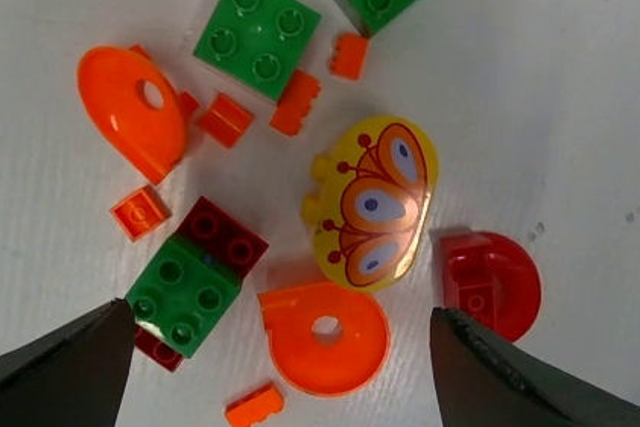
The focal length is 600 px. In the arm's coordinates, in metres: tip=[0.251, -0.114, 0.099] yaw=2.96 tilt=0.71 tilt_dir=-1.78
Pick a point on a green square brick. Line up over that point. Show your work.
Green square brick: at (260, 31)
Going straight down, the gripper lands at: (284, 250)
Error right in the picture ≈ -0.007 m
Error up in the picture ≈ 0.079 m
Picture right, in the arm's axes = (cos(yaw), sin(yaw)) = (cos(2.96), sin(2.96)) = (-0.984, 0.181)
Picture up, in the arm's axes = (-sin(yaw), cos(yaw)) = (-0.181, -0.984)
Move = error right × picture right + error up × picture up = -0.007 × (-0.984, 0.181) + 0.079 × (-0.181, -0.984) = (-0.007, -0.079) m
New position = tip + move = (0.251, -0.114) + (-0.007, -0.079) = (0.244, -0.193) m
Length of the move = √((-0.007)² + (-0.079)²) = 0.079 m
Already lined up (within 0.02 m)? 0.079 ≥ 0.02, so no
